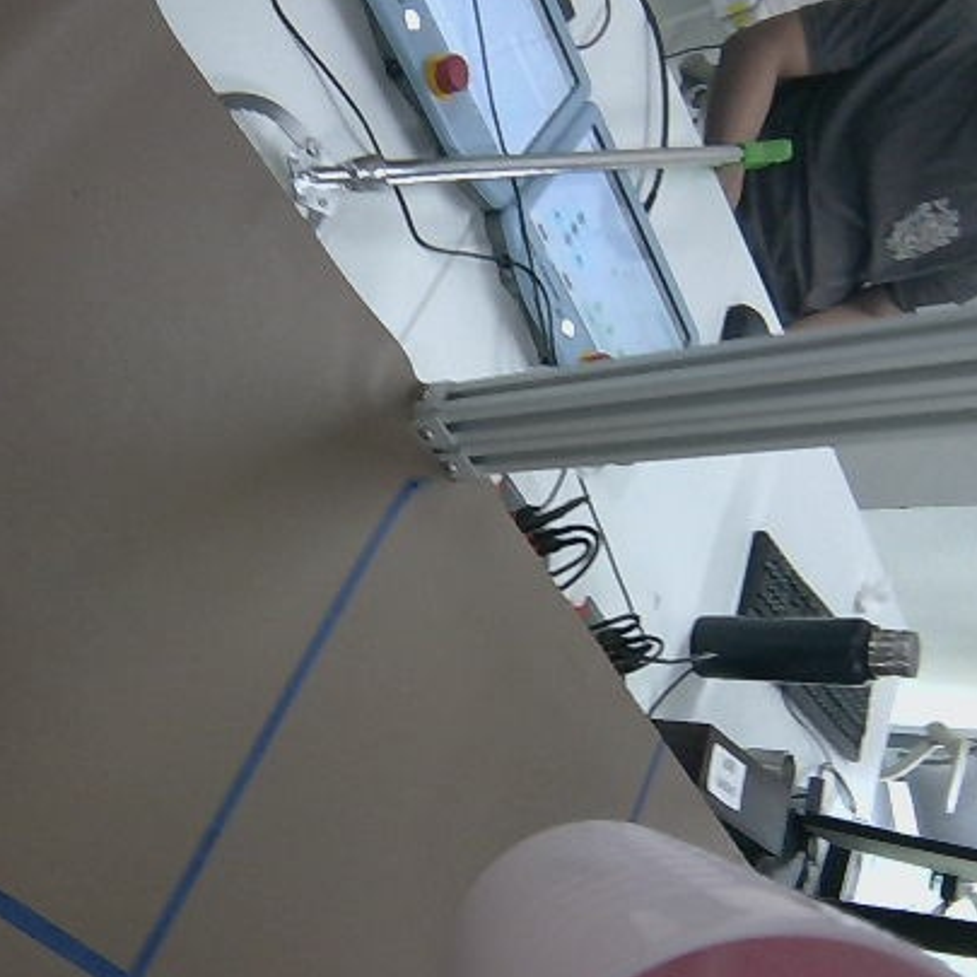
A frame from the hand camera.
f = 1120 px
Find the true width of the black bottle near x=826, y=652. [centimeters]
About 6.5 cm
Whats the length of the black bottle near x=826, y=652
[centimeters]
About 22.8 cm
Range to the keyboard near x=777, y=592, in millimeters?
About 1382 mm
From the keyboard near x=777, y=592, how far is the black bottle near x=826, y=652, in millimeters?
About 242 mm
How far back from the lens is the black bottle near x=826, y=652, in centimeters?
About 114.8 cm
